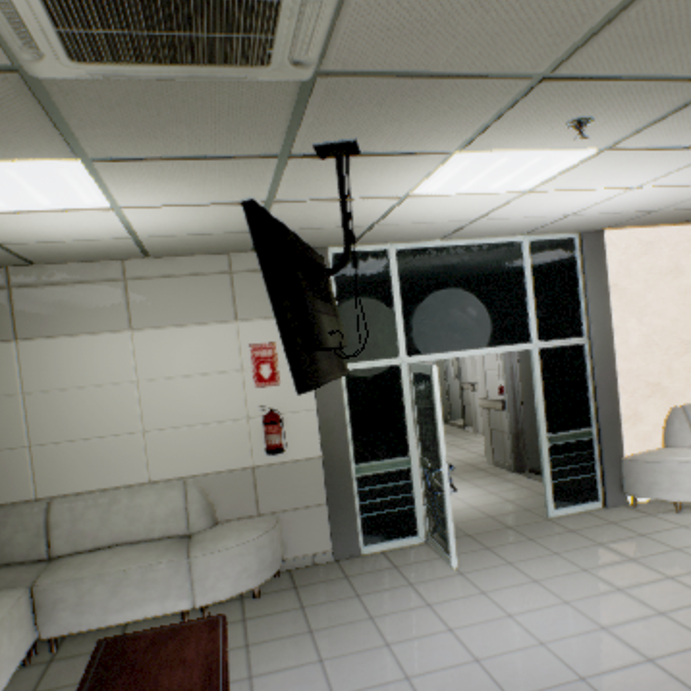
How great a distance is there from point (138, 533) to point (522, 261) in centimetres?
496

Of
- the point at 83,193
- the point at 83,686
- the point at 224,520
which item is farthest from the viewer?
the point at 224,520

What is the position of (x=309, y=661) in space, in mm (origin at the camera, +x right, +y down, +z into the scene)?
(-244, 2289, 4407)

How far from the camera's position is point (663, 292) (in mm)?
7322

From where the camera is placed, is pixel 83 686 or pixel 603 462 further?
pixel 603 462

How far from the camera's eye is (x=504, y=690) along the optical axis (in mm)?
3705

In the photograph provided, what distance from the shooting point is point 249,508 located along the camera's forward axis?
6.34m

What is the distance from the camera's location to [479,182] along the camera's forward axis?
438 cm

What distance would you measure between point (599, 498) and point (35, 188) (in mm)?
6524

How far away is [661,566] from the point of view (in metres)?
5.23

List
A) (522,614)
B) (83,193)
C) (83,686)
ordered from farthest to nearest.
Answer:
(522,614)
(83,193)
(83,686)

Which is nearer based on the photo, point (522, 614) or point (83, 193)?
point (83, 193)

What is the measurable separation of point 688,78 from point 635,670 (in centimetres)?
343

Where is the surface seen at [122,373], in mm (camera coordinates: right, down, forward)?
(-2129, 286, 6140)

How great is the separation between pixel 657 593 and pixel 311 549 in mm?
3333

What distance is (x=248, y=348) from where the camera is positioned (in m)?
6.38

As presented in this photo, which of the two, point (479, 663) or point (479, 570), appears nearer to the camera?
point (479, 663)

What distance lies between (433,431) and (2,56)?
4.74 metres

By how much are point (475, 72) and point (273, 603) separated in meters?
4.72

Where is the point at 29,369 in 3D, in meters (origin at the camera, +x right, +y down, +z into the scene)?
(-2.92, 0.24, 5.99)

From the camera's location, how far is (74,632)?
5.14 m

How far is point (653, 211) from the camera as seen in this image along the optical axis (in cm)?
625

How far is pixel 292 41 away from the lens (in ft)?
6.82
